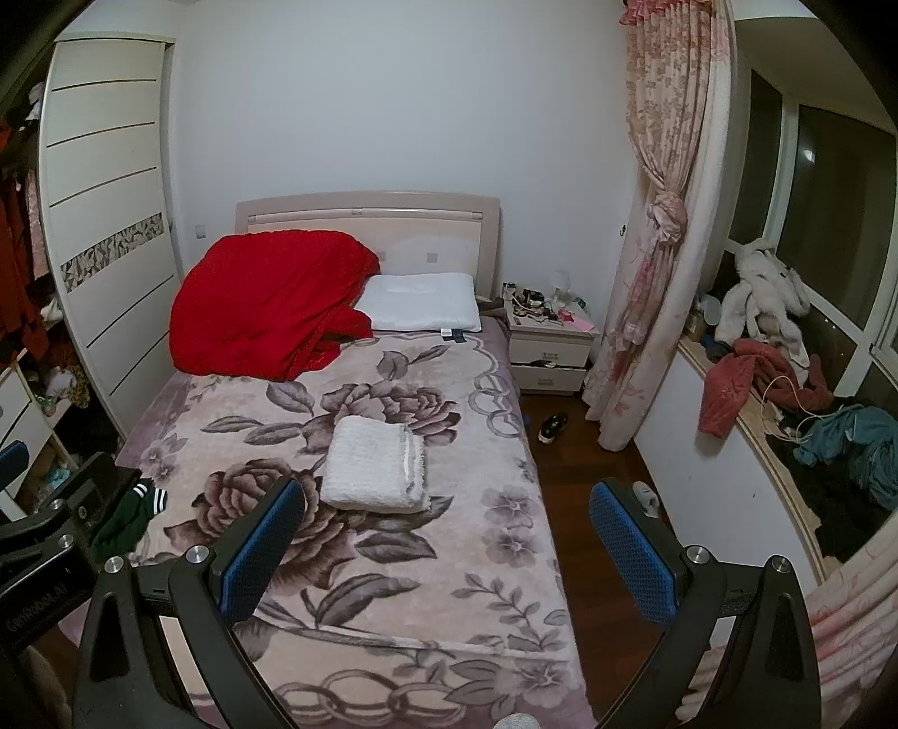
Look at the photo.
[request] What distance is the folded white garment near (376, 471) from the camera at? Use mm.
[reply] That's 773mm.
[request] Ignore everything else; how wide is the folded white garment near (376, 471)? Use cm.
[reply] I'd put it at 24.3cm.
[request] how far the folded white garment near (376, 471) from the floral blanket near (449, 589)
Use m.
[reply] I get 0.313m.
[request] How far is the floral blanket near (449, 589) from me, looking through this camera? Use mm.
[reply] Approximately 641mm.
